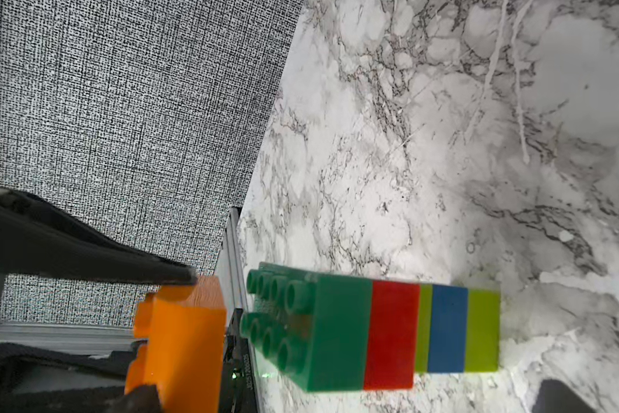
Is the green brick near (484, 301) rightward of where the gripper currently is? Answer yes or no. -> yes
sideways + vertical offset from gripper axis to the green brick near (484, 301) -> right by 5.8cm and down by 2.6cm
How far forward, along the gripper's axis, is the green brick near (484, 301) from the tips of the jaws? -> around 6.6cm
